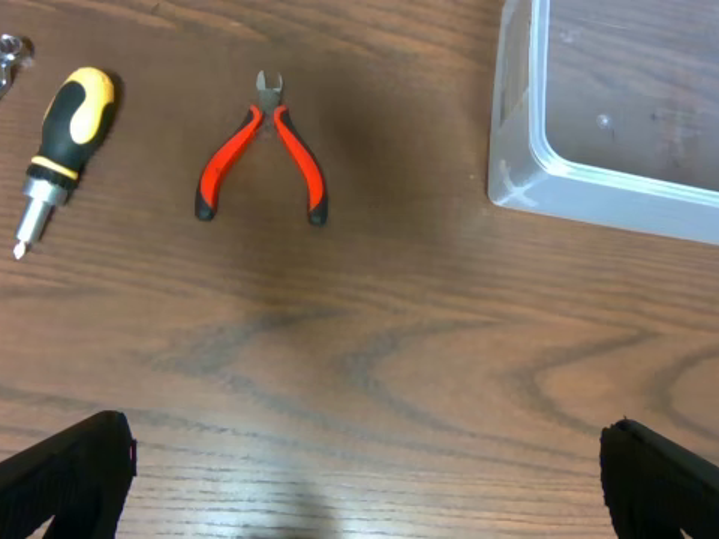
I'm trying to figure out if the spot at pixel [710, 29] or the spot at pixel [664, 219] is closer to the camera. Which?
the spot at pixel [664, 219]
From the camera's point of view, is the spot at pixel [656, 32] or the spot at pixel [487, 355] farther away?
the spot at pixel [656, 32]
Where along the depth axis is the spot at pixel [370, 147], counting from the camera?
13.0 inches
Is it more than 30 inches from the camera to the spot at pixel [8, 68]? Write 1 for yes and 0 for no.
0
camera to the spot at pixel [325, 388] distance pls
11.7 inches
